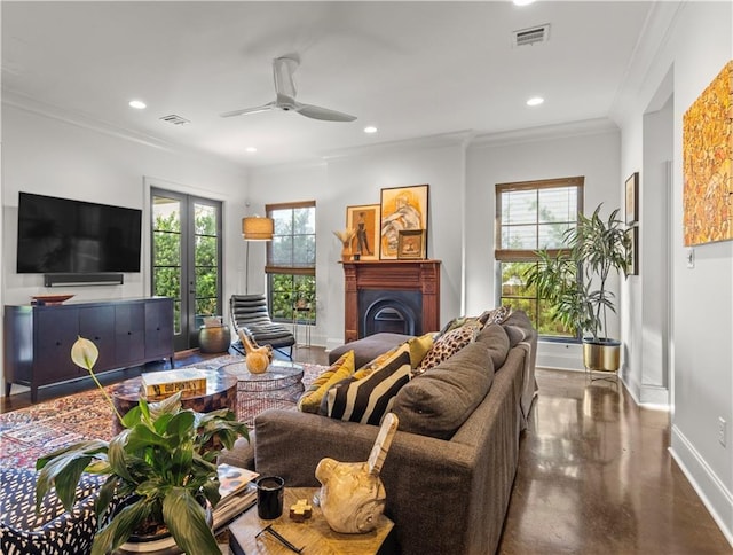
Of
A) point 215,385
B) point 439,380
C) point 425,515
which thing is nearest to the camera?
point 425,515

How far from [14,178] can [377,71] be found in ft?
12.0

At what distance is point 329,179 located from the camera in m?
6.24

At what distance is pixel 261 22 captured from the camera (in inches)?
114

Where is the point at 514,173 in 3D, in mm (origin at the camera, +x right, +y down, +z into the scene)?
(1902, -1329, 5297)

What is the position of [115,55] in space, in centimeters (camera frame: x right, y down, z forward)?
(-203, -179, 333)

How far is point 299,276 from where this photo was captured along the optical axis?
6.76 meters

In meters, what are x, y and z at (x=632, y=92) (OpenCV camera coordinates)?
(2.49, -1.73, 3.87)

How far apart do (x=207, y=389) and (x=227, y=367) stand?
2.93ft

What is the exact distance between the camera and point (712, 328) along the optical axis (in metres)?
2.16

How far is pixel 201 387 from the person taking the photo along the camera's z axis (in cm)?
266

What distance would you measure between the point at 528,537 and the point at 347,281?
4213 mm

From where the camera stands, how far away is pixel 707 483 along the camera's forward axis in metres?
2.20

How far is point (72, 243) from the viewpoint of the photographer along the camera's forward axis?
4477 mm

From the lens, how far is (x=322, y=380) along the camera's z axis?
180 cm

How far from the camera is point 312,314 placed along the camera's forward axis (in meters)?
6.63

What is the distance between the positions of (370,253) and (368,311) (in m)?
0.81

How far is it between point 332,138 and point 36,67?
307 centimetres

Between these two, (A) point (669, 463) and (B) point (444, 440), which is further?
(A) point (669, 463)

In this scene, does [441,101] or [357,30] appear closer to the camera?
[357,30]

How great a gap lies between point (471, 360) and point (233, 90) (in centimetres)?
356

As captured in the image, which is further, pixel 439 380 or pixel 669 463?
pixel 669 463

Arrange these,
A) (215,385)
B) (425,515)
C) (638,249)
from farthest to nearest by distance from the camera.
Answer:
(638,249)
(215,385)
(425,515)
